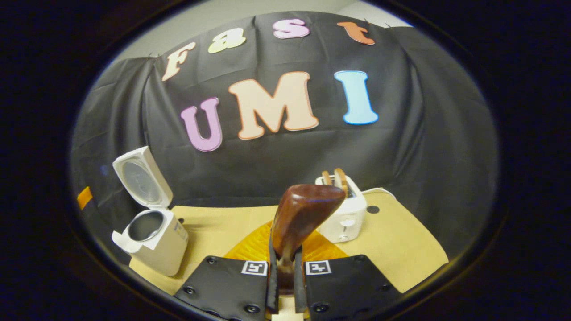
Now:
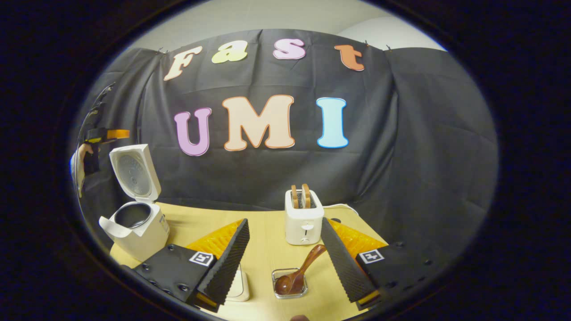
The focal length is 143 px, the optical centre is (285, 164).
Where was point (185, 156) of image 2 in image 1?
[198, 153]
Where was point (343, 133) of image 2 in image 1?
[371, 107]
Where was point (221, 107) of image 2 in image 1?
[228, 94]
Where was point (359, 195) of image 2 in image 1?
[395, 176]
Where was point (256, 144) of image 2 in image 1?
[274, 129]
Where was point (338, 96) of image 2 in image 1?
[357, 69]
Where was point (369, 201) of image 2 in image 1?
[405, 182]
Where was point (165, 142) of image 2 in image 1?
[175, 142]
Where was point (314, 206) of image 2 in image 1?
[352, 195]
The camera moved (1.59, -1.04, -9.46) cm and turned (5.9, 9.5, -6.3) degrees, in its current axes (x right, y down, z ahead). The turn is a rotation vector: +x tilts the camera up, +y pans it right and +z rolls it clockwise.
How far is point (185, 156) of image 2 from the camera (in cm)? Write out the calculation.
Match in image 1: (198, 153)
Lens distortion: too large to triangulate
Depth by eye: about 69.6 cm
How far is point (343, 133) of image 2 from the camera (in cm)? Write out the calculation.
Match in image 1: (371, 107)
Lens distortion: too large to triangulate
Depth by eye: about 73.8 cm
